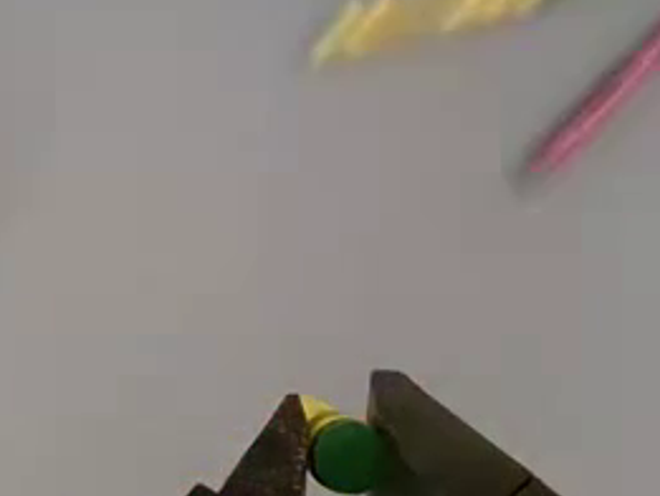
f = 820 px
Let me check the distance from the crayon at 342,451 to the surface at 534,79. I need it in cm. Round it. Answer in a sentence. Going straight from the crayon at 342,451 to the surface at 534,79 covers 22cm.
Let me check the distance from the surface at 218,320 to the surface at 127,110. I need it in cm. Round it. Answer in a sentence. Going straight from the surface at 218,320 to the surface at 127,110 covers 8cm.
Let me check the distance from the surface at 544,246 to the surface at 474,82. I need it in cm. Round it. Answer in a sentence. Going straight from the surface at 544,246 to the surface at 474,82 covers 6cm.
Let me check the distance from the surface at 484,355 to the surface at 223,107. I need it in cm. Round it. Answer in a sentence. Going straight from the surface at 484,355 to the surface at 223,107 covers 12cm.
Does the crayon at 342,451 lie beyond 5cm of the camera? Yes.
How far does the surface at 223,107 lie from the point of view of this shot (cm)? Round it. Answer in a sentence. From the viewpoint of this photo, the surface at 223,107 is 28cm away.
